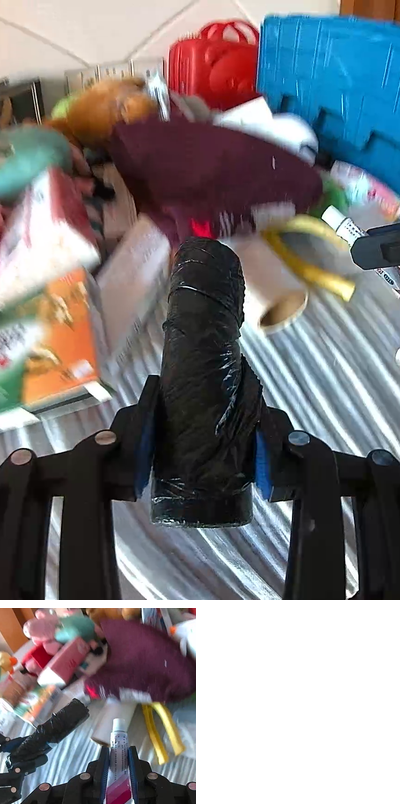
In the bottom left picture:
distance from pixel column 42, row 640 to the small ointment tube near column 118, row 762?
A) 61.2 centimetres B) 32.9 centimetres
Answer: B) 32.9 centimetres
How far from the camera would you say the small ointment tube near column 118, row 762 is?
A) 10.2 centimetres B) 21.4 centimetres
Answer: A) 10.2 centimetres
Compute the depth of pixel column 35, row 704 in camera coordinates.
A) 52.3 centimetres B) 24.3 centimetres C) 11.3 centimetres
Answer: B) 24.3 centimetres
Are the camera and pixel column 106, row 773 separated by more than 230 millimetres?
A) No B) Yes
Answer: A) No
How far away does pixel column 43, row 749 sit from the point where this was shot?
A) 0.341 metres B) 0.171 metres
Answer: B) 0.171 metres
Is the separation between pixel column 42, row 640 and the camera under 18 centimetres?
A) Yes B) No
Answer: B) No
